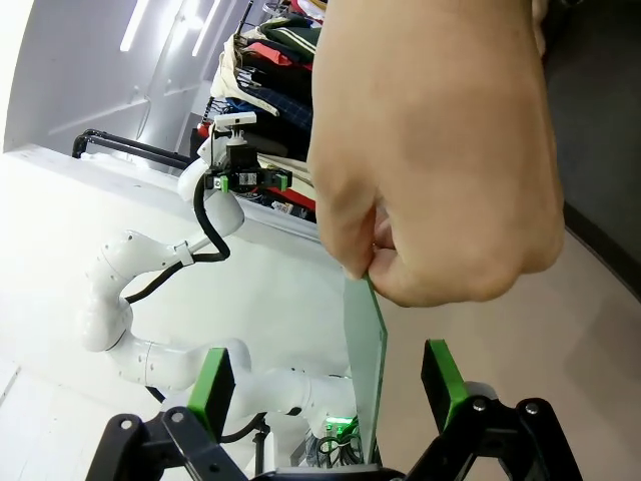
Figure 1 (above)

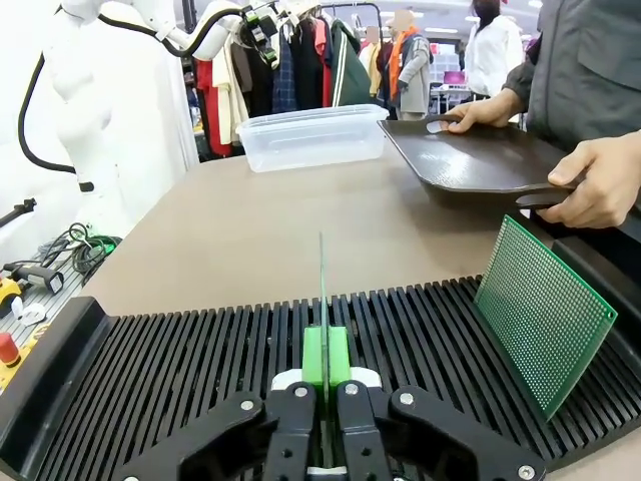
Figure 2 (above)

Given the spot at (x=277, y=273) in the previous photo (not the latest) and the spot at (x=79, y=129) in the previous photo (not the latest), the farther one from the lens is the spot at (x=79, y=129) in the previous photo (not the latest).
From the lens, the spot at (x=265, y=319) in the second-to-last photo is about 6.6 ft away.
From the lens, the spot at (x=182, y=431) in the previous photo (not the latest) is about 0.3 ft away.
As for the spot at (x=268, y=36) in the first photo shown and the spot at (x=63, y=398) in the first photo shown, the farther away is the spot at (x=63, y=398) in the first photo shown.
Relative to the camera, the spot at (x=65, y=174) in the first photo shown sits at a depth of 5.1 ft.
